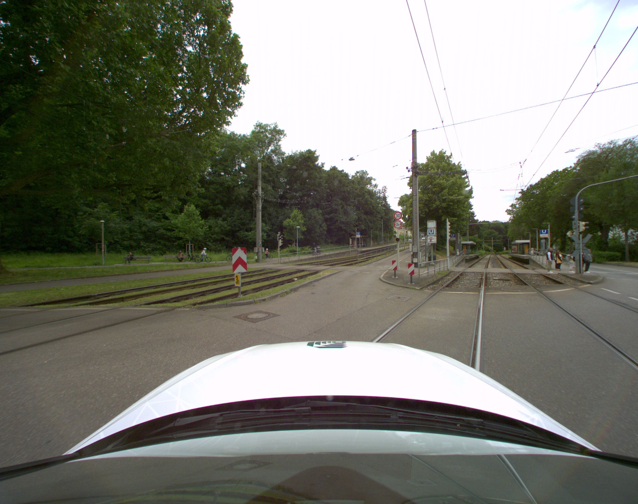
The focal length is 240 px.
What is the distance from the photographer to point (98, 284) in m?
11.5

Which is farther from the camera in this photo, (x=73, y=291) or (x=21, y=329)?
(x=73, y=291)

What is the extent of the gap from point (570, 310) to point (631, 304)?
2510 millimetres

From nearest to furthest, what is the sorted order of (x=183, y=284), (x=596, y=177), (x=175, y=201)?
(x=183, y=284), (x=175, y=201), (x=596, y=177)

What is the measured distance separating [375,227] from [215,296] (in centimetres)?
6384

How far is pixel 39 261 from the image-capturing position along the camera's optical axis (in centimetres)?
2135

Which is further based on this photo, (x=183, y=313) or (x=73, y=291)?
(x=73, y=291)

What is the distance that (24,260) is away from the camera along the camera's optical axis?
21075mm

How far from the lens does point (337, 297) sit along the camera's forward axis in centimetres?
786

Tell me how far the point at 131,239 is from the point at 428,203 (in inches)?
1577

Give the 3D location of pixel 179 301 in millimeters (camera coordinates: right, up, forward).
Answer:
(-4744, -1645, 7839)

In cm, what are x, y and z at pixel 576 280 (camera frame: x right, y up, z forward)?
(1306, -154, 1234)

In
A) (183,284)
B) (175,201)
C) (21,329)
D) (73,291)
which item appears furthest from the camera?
(175,201)

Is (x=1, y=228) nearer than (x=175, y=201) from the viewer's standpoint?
Yes

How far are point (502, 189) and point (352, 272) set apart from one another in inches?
445

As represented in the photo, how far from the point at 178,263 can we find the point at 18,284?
10.9 metres

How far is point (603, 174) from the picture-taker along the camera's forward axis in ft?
93.5

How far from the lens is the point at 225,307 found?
654cm

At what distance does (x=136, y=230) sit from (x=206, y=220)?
921 centimetres

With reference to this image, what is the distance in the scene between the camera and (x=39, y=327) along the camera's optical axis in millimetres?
4743

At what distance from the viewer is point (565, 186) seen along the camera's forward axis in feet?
121

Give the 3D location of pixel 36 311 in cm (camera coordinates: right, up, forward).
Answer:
(-740, -156, 615)

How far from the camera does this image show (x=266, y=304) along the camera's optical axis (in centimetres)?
665
